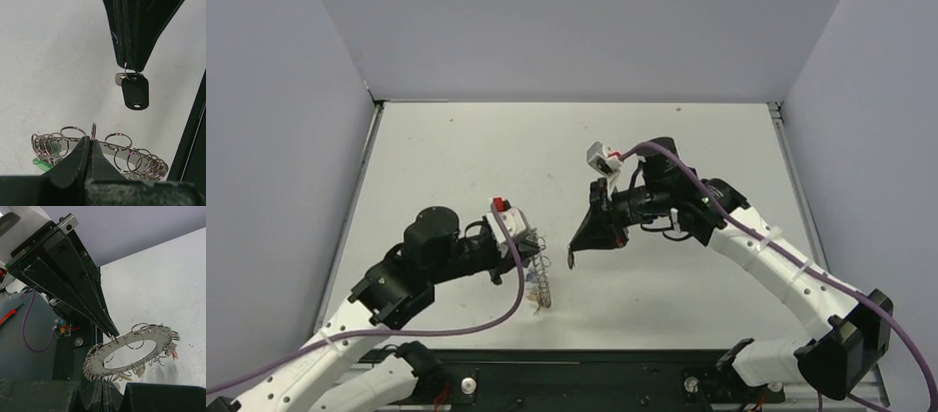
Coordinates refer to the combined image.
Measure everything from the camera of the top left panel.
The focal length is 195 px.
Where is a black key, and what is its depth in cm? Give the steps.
Location: (135, 92)
Opposite edges: (122, 91), (148, 91)
Apparent size = 148 - 122 = 26 px
True size ~ 2.2 cm
Depth = focal length * true size / apparent size = 195 * 2.2 / 26 = 16.5 cm
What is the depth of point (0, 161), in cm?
39.5
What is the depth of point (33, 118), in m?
0.424
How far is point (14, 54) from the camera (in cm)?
49.2
